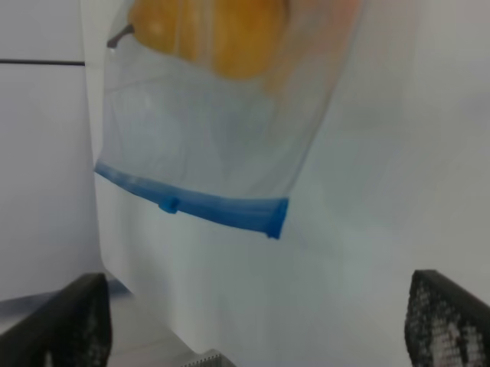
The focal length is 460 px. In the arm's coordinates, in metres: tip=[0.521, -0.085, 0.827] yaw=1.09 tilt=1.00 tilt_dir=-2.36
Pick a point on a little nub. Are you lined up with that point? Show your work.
Little nub: at (170, 205)
Going straight down, the gripper lands: right of the image
Error right in the image ≈ -0.079 m
Error up in the image ≈ 0.013 m
Image right, in the arm's axes = (cos(yaw), sin(yaw)) = (cos(1.09), sin(1.09)) = (0.462, 0.887)
Image up, in the arm's axes = (-sin(yaw), cos(yaw)) = (-0.887, 0.462)
Move = error right × image right + error up × image up = -0.079 × (0.462, 0.887) + 0.013 × (-0.887, 0.462) = (-0.048, -0.064) m
Target = tip + move = (0.521, -0.085) + (-0.048, -0.064) = (0.473, -0.149) m
Distance to move = √((-0.048)² + (-0.064)²) = 0.080 m
Lined up (within 0.02 m)? 0.080 ≥ 0.02, so no
